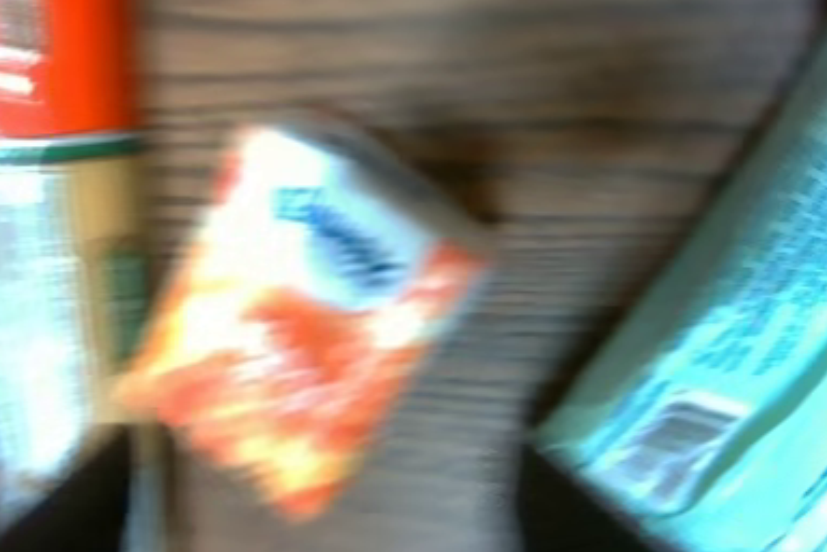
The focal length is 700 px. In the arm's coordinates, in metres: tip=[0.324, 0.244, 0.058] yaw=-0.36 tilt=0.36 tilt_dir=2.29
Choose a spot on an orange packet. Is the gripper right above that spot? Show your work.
Orange packet: at (296, 330)
Going straight down, the gripper lands at: (391, 339)
Error right in the image ≈ -0.019 m
Error up in the image ≈ -0.001 m
Image right, in the arm's axes = (cos(yaw), sin(yaw)) = (cos(-0.36), sin(-0.36)) = (0.936, -0.352)
Image up, in the arm's axes = (-sin(yaw), cos(yaw)) = (0.352, 0.936)
Move = error right · image right + error up · image up = -0.019 · (0.936, -0.352) + (-0.001) · (0.352, 0.936) = (-0.018, 0.006) m
New position = tip + move = (0.324, 0.244) + (-0.018, 0.006) = (0.306, 0.250) m
Length of the move = √((-0.018)² + 0.006²) = 0.019 m
Lined up (within 0.02 m)? 0.019 < 0.02, so yes
